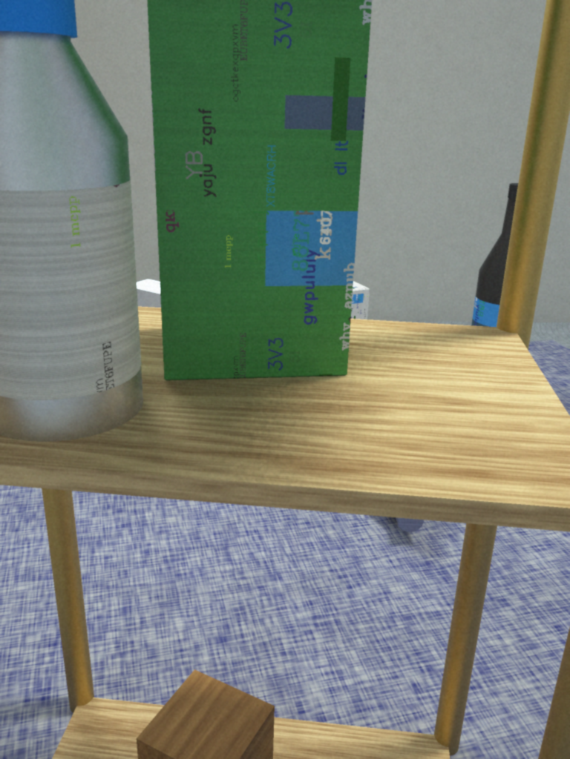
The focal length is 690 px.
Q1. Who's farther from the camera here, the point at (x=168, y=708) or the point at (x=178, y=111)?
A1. The point at (x=168, y=708)

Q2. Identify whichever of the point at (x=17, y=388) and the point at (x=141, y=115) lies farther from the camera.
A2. The point at (x=141, y=115)

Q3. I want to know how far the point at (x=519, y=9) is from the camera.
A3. Approximately 3530 millimetres

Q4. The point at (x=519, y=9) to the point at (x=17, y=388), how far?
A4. Approximately 4031 millimetres

